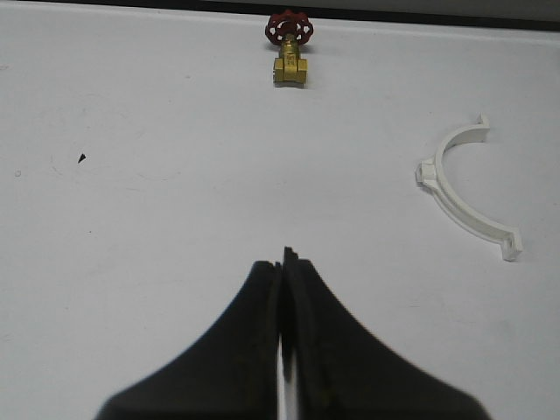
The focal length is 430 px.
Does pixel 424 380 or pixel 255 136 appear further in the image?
pixel 255 136

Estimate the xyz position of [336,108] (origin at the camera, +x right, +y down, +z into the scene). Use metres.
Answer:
(0.057, -0.085, 0.443)

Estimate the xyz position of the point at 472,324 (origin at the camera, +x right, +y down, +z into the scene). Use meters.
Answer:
(0.143, 0.100, 0.323)

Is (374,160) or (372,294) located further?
(374,160)

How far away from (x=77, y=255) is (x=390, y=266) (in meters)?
0.243

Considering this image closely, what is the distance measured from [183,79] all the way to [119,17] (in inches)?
5.08

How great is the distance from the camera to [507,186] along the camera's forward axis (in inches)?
15.82

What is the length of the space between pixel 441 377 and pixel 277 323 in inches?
9.84

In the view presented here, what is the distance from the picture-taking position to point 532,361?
1.018ft

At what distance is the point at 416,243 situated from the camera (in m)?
0.358

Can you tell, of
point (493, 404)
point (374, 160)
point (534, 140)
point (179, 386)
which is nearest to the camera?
point (179, 386)

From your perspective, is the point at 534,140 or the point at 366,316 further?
the point at 534,140

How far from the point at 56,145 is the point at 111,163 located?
5.3 cm

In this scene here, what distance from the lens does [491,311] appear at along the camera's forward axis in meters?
0.329

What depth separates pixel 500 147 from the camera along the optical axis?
430 millimetres

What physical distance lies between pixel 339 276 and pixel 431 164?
0.141 metres

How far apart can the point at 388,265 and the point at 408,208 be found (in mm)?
61

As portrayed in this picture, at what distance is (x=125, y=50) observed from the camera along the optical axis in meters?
0.465

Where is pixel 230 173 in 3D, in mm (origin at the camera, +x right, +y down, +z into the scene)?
(-45, -15, 383)

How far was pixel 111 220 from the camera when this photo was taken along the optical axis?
0.346 m

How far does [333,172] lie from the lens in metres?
0.394

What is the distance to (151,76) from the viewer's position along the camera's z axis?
1.462 feet

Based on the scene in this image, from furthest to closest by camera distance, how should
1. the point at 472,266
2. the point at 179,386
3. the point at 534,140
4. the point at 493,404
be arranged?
the point at 534,140 > the point at 472,266 > the point at 493,404 > the point at 179,386
